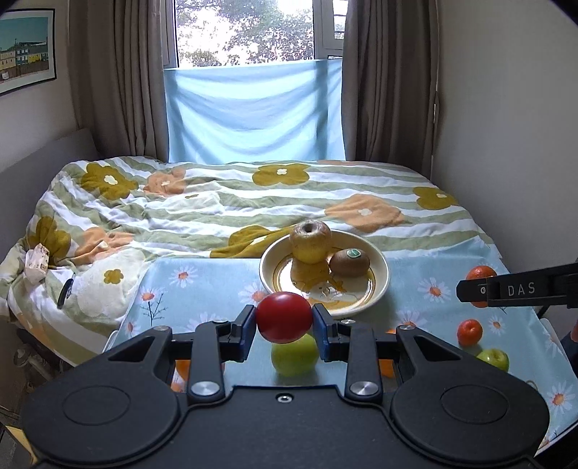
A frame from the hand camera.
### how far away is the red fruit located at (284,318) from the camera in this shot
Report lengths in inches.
About 5.4 inches.

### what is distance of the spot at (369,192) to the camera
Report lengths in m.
About 1.078 metres.

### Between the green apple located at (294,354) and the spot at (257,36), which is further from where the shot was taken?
The spot at (257,36).

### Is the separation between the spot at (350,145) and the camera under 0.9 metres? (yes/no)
No.

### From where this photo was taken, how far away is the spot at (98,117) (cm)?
About 123.2 centimetres.

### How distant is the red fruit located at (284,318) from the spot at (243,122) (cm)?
About 162.3 centimetres.

